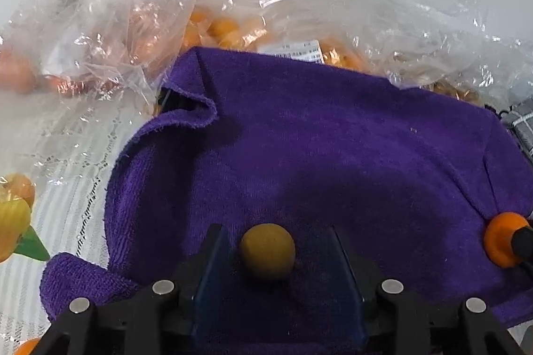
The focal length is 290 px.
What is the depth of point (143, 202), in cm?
11.7
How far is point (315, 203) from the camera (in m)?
0.173
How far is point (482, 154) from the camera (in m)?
0.233
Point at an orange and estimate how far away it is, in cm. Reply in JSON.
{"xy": [497, 238], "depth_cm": 15.7}
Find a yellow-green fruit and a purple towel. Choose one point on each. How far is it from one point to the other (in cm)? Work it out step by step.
Yellow-green fruit: pixel (267, 247), depth ≈ 12.4 cm
Purple towel: pixel (304, 147), depth ≈ 20.3 cm
Difference in the image plane ≈ 5.2 cm
Depth difference = 20.3 - 12.4 = 7.9 cm
Distance = √(difference in the image plane² + depth difference²) = √(5.2² + 7.9²) = 9.5 cm
